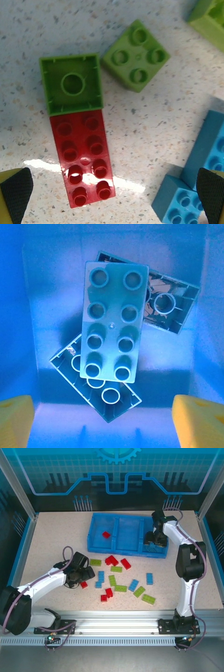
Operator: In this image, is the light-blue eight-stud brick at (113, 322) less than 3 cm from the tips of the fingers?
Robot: nope
